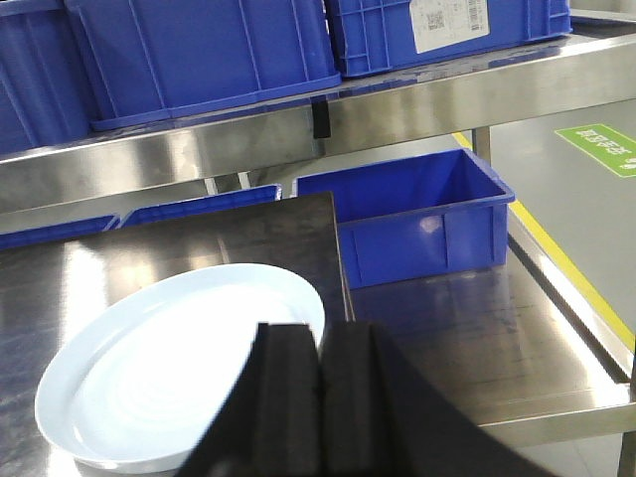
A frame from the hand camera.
Operator: How far does the camera sit from the table at (437, 338)?
Robot: About 0.939 metres from the camera.
Operator: Compute the depth of the surface at (230, 343) in camera coordinates.
Robot: Roughly 0.345 metres from the viewpoint.
Operator: For this image, determine the depth of the surface at (396, 200).
Robot: Roughly 1.167 metres from the viewpoint.
Operator: Along the viewing direction, how far away is the surface at (14, 159)?
Robot: 0.550 metres from the camera.
Operator: What depth would a depth sensor at the camera report for the surface at (206, 397)?
Robot: Approximately 0.301 metres.
Operator: How far does the surface at (470, 348) lie from the point of view of this shot?
Robot: About 0.895 metres.
Operator: Which lies at the greater depth: the surface at (466, 246) or the surface at (533, 44)?
Robot: Probably the surface at (466, 246).
